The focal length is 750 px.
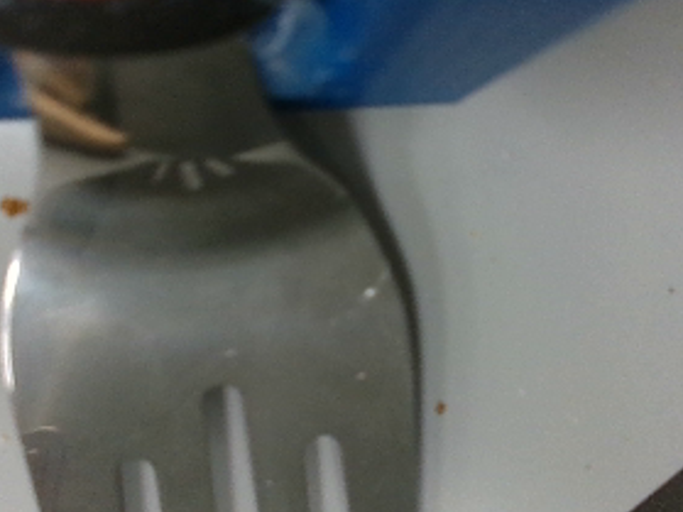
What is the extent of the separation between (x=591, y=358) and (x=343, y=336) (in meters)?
0.032

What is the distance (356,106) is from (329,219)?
0.039 feet

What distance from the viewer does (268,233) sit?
0.077m

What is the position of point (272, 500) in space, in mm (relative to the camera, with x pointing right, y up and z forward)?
(-8, -28, 88)

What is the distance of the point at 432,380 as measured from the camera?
0.090m

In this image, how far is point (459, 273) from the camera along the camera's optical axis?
0.085 meters

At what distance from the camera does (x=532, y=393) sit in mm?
92

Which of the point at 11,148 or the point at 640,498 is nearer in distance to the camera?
the point at 11,148

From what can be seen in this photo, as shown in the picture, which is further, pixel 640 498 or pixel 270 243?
pixel 640 498

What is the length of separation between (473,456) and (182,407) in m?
0.037

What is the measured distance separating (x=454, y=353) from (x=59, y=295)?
44mm

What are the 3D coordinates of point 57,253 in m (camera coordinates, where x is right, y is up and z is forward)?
(-0.028, 0.000, 0.075)

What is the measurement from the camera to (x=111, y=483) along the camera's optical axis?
0.276ft

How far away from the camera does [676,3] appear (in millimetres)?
77

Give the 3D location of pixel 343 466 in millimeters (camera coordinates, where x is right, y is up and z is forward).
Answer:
(0, -25, 88)

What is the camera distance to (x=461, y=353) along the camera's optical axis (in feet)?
0.292

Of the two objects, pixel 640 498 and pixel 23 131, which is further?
pixel 640 498

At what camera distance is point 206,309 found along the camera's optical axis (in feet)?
0.258

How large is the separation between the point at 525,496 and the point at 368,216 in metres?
0.043

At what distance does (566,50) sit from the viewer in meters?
0.077
